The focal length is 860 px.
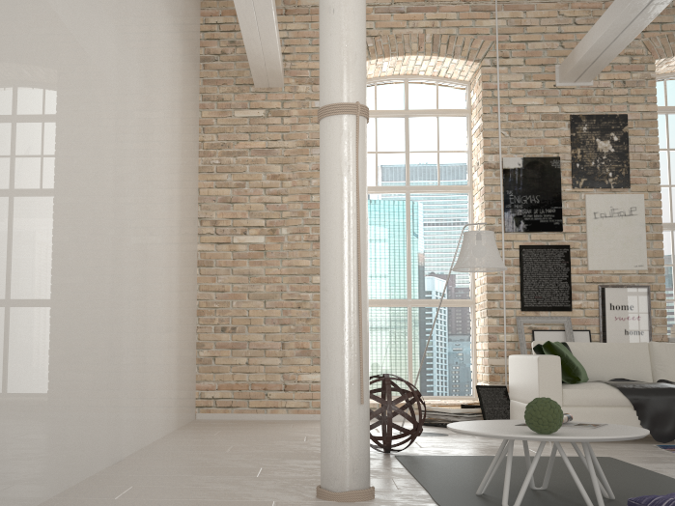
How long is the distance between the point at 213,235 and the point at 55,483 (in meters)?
5.09

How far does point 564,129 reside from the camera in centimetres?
917

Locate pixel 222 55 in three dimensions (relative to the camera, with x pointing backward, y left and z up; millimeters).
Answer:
(-9200, 1239, 2123)

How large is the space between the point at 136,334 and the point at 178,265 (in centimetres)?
185

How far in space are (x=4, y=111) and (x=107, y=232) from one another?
69.4 inches

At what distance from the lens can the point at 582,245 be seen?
9037mm

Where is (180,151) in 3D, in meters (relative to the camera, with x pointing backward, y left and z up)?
(-7.84, 1.45, 0.94)

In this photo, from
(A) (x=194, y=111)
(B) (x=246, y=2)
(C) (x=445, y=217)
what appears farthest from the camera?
(C) (x=445, y=217)

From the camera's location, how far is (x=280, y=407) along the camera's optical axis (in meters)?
8.79

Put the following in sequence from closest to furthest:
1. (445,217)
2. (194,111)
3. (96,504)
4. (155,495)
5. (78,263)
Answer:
(96,504), (155,495), (78,263), (194,111), (445,217)

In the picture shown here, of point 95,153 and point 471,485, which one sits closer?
point 471,485

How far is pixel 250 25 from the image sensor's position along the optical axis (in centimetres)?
741

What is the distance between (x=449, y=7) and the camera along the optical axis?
9.30 meters

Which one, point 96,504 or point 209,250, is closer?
point 96,504

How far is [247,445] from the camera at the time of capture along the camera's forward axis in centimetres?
634

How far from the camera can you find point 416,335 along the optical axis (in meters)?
9.59

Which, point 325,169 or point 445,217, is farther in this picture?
point 445,217

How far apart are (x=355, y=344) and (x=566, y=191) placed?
5557 mm

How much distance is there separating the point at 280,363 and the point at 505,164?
3.11m

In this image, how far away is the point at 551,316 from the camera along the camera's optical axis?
8946mm

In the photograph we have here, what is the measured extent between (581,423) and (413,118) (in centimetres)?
600

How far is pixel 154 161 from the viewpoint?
6.59 meters

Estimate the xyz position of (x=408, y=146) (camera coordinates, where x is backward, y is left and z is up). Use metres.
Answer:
(-9.81, -0.80, 1.20)
